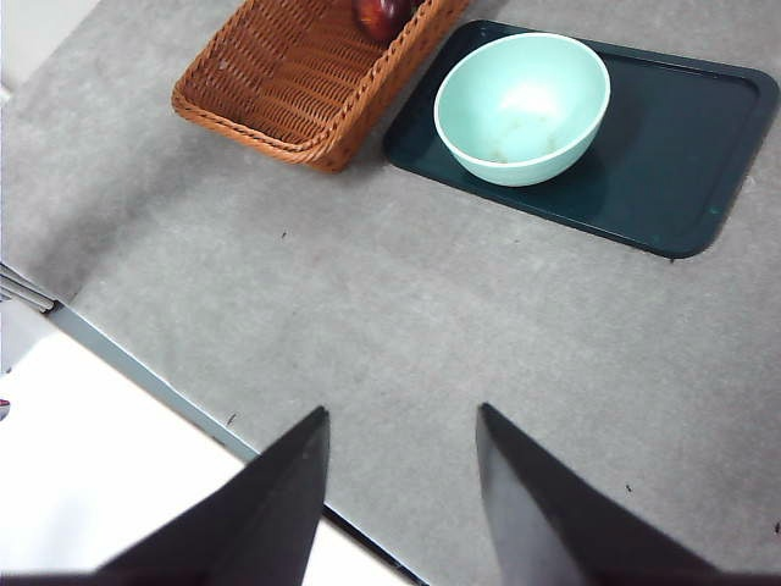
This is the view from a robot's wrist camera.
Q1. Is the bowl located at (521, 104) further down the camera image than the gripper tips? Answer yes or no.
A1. No

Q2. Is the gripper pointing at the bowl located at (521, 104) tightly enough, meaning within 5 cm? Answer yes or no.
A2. No

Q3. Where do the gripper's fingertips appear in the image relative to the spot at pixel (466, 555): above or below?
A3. Above

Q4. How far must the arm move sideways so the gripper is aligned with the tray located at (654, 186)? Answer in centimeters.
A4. Right 17.9 cm

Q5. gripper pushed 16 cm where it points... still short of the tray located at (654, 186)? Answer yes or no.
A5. Yes

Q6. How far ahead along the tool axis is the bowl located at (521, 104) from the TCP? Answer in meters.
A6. 0.359 m

